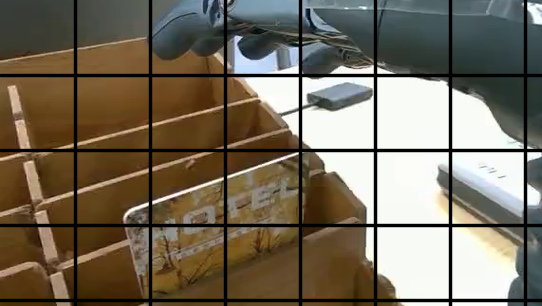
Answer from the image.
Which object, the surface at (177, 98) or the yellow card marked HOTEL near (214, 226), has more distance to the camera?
The surface at (177, 98).

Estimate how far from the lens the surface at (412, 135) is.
Around 16.4 inches.

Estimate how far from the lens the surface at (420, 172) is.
Around 13.7 inches.

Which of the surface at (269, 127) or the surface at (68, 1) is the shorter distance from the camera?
The surface at (269, 127).

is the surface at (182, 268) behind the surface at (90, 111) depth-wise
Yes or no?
No.

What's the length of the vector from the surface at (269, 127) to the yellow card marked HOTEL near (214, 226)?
Around 3.3 inches.

